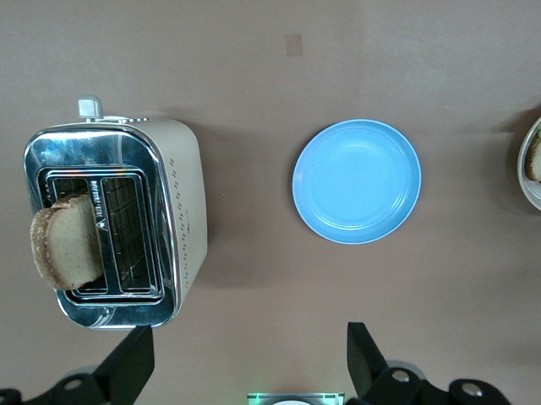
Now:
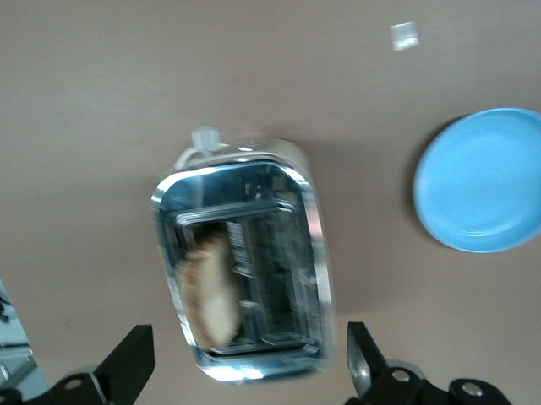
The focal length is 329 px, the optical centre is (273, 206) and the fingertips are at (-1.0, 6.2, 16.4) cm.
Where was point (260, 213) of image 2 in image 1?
[117, 176]
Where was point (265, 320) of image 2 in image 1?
[123, 273]
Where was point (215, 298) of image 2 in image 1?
[71, 245]
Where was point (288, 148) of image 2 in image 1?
[175, 128]
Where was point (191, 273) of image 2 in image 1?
[46, 219]
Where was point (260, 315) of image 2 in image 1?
[119, 268]
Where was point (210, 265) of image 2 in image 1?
[69, 215]
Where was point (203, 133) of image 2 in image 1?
[87, 102]
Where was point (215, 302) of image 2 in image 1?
[70, 248]
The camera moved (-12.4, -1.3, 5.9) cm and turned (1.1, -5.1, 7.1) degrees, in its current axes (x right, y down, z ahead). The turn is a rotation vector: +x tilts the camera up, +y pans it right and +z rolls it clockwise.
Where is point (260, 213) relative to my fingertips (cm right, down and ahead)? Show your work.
In image 1: (117, 176)
Lens distortion: small
Without the rotation = (117, 176) rotated by (-1.1, 5.1, -7.1) degrees = (150, 200)
Parallax in x = 150 − 260 = -110 px
Pixels from centre = 150 − 273 = -123 px
Depth = (focal length × move right − pixels from centre × move ahead) ÷ parallax = (329 × (-12.4) − (-123) × 5.9) ÷ (-110) = (-4079.6 − (-725.7)) ÷ (-110) = -3353.9 ÷ (-110) = 30.5 cm
Right of the camera = (x − centre x) × depth ÷ focal length = (260 − 273) × 30.5 ÷ 329 = -1.2 cm
Down from the camera = (y − centre y) × depth ÷ focal length = (213 − 206) × 30.5 ÷ 329 = 0.6 cm
Offset = (right, down, depth) − fingertips = (-1.2, 0.6, 30.5) − (-1.0, 6.2, 16.4) = (-0.2, -5.6, 14.1) cm
Between the fingers? no
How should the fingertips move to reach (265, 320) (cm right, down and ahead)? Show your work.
In image 1: (123, 273)
Lens distortion: small
Without the rotation = (123, 273) rotated by (-1.1, 5.1, -7.1) degrees = (166, 293)
Parallax in x = 166 − 265 = -99 px
Pixels from centre = 166 − 273 = -107 px
Depth = (focal length × move right − pixels from centre × move ahead) ÷ parallax = (329 × (-12.4) − (-107) × 5.9) ÷ (-99) = (-4079.6 − (-631.3)) ÷ (-99) = -3448.3 ÷ (-99) = 34.8 cm
Right of the camera ≈ -0.9 cm
Down from the camera ≈ 12.2 cm
Offset = (right, down, depth) − fingertips = (-0.9, 12.2, 34.8) − (-1.0, 6.2, 16.4) = (0.1, 6.0, 18.4) cm
Between the fingers? no
